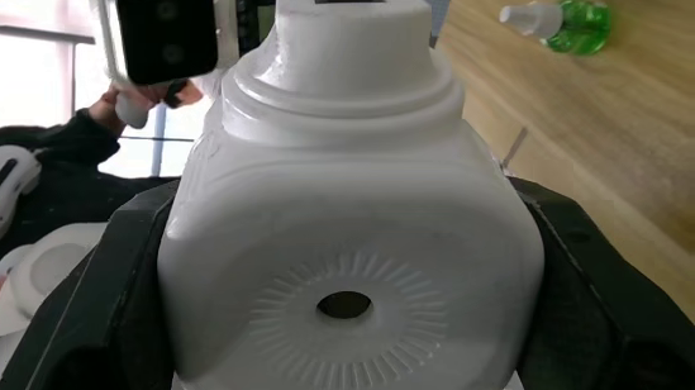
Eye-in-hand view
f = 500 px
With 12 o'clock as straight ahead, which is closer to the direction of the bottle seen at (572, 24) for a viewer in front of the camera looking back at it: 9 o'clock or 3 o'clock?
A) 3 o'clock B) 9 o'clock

B)

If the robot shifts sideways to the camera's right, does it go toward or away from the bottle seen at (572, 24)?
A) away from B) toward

B)

